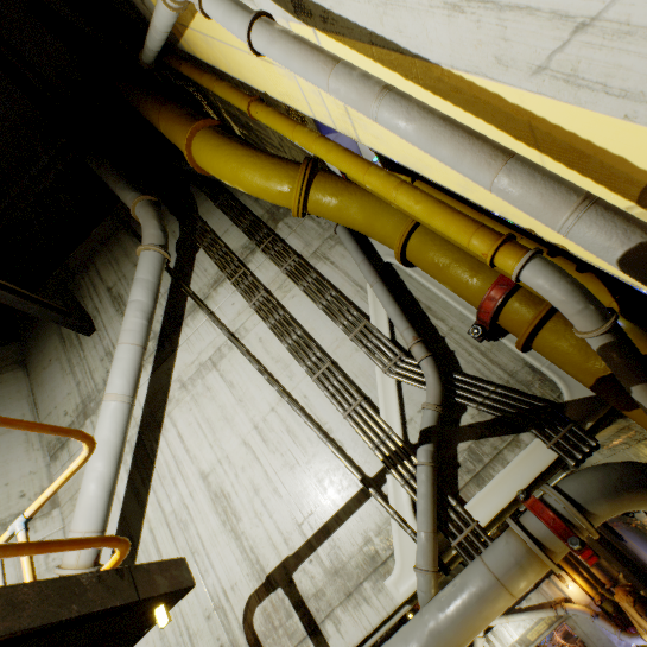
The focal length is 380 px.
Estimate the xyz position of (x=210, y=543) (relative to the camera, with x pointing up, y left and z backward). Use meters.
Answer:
(-3.52, 1.81, -5.90)

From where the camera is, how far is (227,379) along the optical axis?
23.3 feet

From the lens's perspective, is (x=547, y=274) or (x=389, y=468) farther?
(x=389, y=468)

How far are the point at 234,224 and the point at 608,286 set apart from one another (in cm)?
733

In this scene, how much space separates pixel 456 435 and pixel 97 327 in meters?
8.71

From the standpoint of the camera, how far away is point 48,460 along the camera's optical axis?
8223 mm

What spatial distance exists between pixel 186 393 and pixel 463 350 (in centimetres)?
515

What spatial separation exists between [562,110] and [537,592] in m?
22.2

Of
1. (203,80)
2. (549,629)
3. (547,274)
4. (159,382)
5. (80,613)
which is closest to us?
(80,613)

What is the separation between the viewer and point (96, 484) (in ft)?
18.9

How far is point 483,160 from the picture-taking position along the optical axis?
7.68 ft

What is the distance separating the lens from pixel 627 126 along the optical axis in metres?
2.04

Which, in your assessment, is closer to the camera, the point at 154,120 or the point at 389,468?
the point at 389,468

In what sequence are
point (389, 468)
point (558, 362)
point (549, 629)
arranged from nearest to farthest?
point (558, 362), point (389, 468), point (549, 629)

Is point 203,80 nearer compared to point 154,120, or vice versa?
point 203,80

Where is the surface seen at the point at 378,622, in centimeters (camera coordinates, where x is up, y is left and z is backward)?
(-374, -68, -456)

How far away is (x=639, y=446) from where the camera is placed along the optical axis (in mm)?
5160

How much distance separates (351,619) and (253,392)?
3.65 metres

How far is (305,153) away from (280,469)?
539 cm

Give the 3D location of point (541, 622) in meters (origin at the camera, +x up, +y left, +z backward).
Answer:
(-13.82, -10.07, -16.92)

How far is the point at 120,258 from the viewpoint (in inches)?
402

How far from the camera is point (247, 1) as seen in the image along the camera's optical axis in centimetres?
426

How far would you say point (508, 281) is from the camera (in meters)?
4.60
